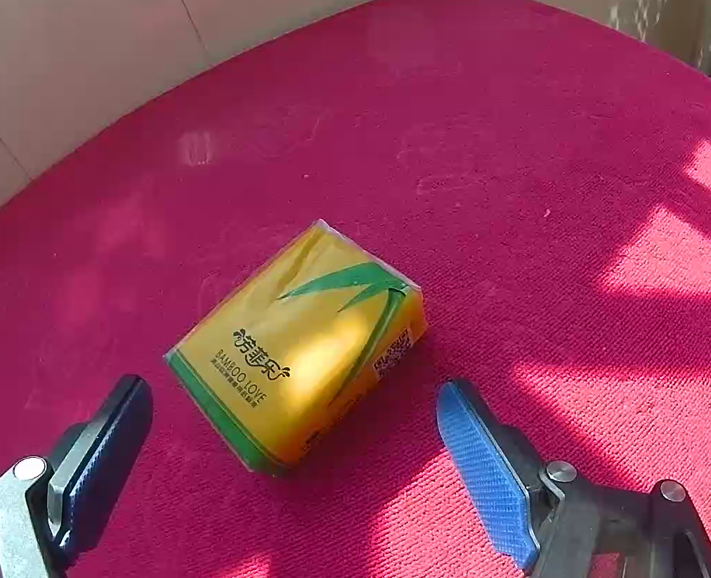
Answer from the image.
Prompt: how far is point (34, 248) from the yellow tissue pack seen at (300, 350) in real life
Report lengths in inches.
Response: approx. 9.0 in

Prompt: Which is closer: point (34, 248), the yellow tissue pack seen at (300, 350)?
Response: the yellow tissue pack seen at (300, 350)

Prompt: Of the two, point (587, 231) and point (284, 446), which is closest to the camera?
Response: point (284, 446)

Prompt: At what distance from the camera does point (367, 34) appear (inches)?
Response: approx. 11.6 in

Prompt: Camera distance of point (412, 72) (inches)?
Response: approx. 9.8 in

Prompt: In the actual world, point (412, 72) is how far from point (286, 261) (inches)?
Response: approx. 7.1 in

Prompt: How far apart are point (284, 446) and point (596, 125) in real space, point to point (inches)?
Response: approx. 8.2 in

